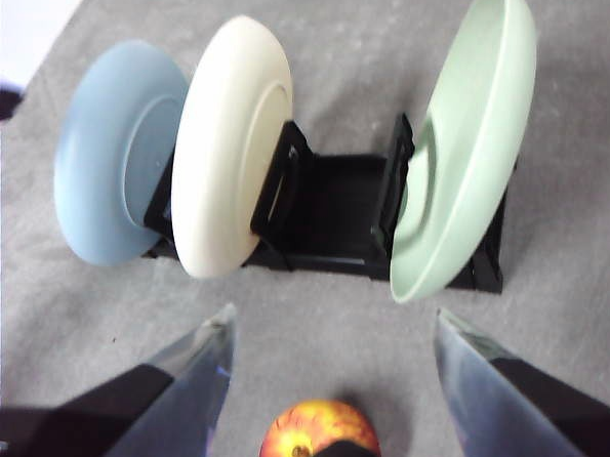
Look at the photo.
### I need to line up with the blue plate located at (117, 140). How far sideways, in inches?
Roughly 6.7 in left.

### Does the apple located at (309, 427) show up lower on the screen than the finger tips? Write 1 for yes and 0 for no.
1.

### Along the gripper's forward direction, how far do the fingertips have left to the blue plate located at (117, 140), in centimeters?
25.6 cm.

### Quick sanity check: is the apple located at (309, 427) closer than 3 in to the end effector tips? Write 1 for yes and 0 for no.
0

